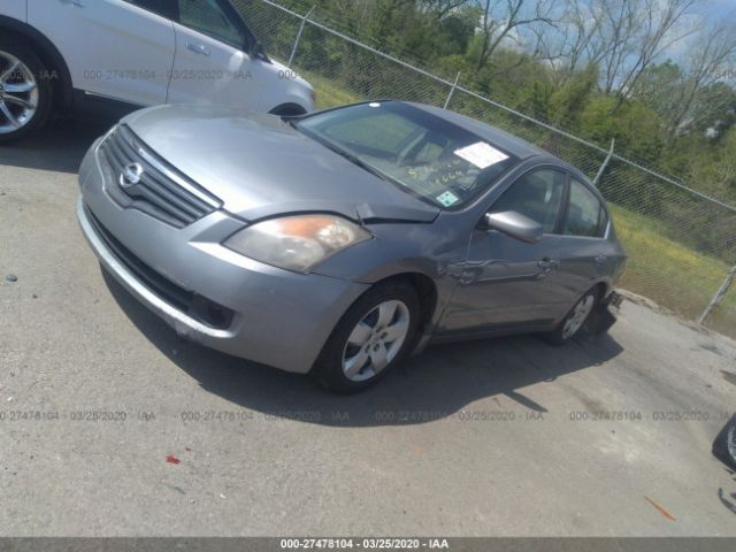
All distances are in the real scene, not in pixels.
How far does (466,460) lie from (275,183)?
1.81m

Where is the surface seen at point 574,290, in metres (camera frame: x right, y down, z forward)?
(1.70, 0.12, 5.20)

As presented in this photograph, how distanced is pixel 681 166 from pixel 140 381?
2831cm

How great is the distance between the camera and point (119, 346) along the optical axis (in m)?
3.26

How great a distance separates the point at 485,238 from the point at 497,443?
123 centimetres

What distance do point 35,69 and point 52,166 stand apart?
31.4 inches

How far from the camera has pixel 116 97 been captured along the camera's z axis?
5465mm

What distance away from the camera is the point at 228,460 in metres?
2.77

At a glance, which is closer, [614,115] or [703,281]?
[703,281]

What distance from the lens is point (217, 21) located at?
606cm

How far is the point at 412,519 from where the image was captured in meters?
2.85

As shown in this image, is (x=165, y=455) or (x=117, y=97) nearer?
(x=165, y=455)

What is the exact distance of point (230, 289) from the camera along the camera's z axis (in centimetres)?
287

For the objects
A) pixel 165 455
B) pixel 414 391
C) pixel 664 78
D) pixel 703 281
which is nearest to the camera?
pixel 165 455

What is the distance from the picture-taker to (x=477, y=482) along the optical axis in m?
3.31

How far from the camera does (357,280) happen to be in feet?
10.0

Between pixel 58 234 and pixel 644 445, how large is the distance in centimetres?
432

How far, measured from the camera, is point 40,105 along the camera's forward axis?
504 cm

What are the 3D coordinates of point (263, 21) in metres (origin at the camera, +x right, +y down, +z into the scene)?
(-2.20, -5.39, 13.38)

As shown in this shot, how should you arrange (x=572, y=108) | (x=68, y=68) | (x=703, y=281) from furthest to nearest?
(x=572, y=108) → (x=703, y=281) → (x=68, y=68)

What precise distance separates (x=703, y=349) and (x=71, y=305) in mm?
7519

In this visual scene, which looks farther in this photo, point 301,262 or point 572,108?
point 572,108

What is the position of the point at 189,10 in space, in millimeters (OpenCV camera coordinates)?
(-1636, -2425, 5781)
